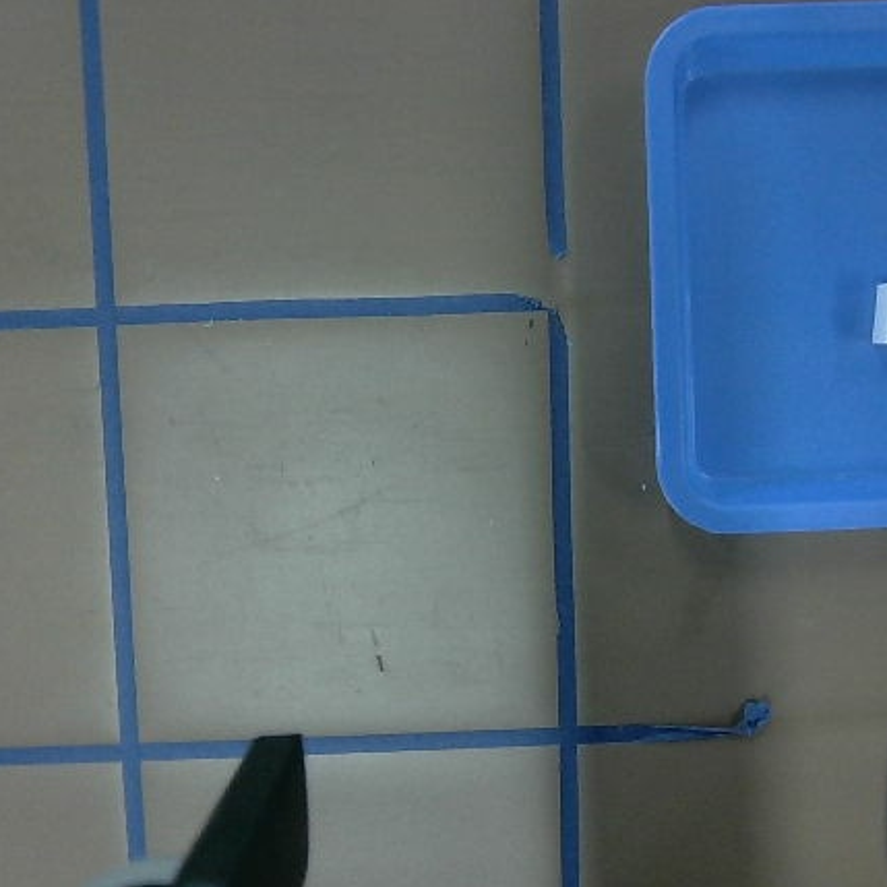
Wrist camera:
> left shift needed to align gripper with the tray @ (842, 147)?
No.
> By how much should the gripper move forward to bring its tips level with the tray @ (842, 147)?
Estimated 36.7 centimetres.
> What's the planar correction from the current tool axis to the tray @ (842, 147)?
Move 15.5 centimetres right and 15.3 centimetres up.
